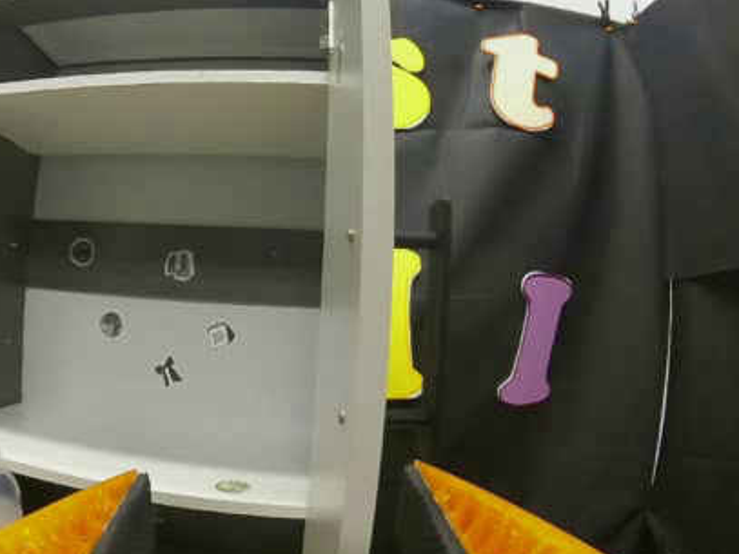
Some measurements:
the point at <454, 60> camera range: 121 cm.
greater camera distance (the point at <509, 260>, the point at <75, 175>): The point at <509, 260>.
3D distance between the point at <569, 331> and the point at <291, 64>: 86 cm.
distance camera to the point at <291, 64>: 78 cm.
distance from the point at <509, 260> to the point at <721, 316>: 54 cm.
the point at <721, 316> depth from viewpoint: 102 cm.
